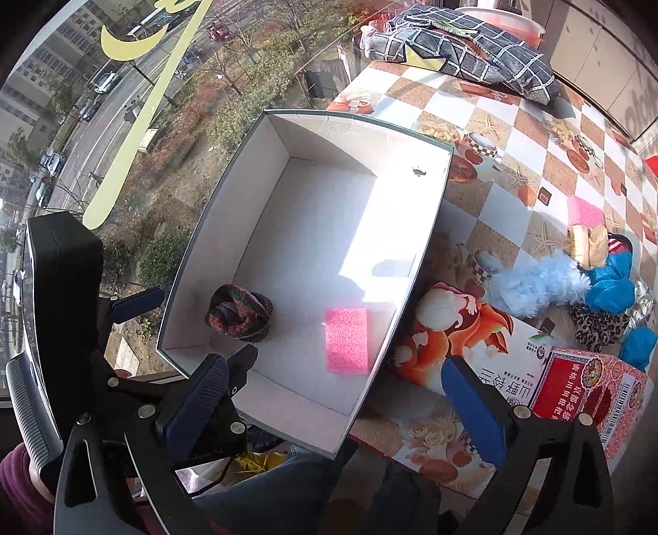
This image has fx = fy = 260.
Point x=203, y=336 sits 0.29 meters from the camera.
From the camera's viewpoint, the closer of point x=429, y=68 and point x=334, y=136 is point x=334, y=136.
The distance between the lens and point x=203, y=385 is 0.08 meters.
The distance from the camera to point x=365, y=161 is 0.29 meters.
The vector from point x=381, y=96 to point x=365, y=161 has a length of 0.15 meters.
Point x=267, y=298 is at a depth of 0.30 meters.
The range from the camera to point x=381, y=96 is 0.33 meters.
